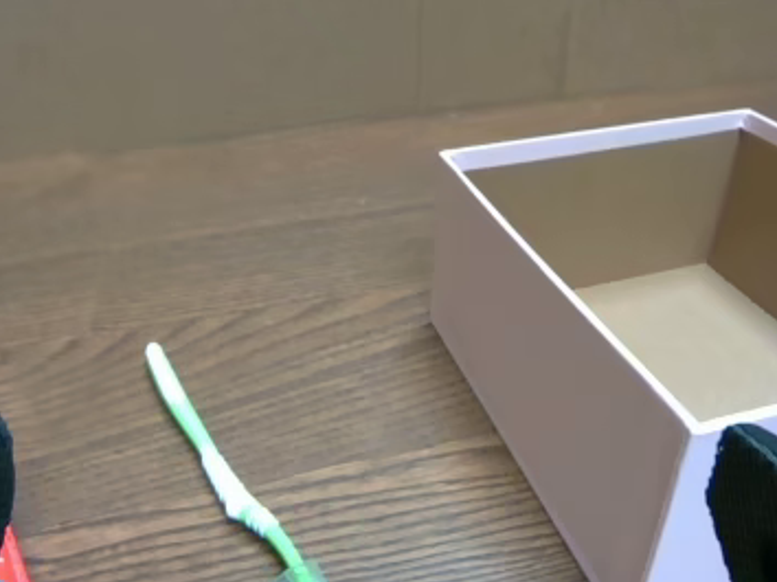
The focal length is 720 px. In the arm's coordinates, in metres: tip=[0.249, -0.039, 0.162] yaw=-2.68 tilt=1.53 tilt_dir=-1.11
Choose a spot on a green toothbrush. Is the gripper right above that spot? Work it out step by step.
Green toothbrush: at (244, 510)
Going straight down, the gripper lands: below the image
Error right in the image ≈ -0.046 m
Error up in the image ≈ 0.118 m
Image right, in the arm's axes = (cos(yaw), sin(yaw)) = (cos(-2.68), sin(-2.68)) = (-0.895, -0.445)
Image up, in the arm's axes = (-sin(yaw), cos(yaw)) = (0.445, -0.895)
Move = error right · image right + error up · image up = -0.046 · (-0.895, -0.445) + 0.118 · (0.445, -0.895) = (0.094, -0.085) m
Goal = tip + move = (0.249, -0.039) + (0.094, -0.085) = (0.343, -0.124) m
Distance to move = √(0.094² + (-0.085)²) = 0.127 m
Lined up (within 0.02 m)? 0.127 ≥ 0.02, so no
